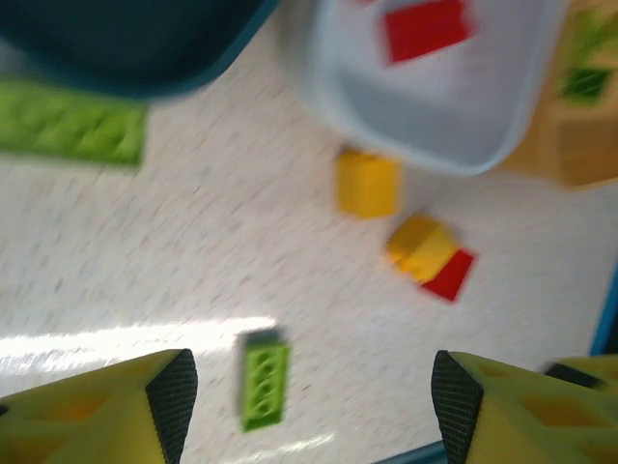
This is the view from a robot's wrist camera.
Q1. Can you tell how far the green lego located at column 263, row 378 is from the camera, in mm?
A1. around 261 mm

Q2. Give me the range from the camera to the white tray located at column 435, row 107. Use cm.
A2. around 28.7 cm

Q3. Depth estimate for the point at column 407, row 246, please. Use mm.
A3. around 288 mm

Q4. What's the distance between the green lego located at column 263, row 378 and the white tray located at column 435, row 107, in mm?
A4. around 237 mm

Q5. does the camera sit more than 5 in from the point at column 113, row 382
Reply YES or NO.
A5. NO

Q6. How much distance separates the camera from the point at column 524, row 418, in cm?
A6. around 6.0 cm

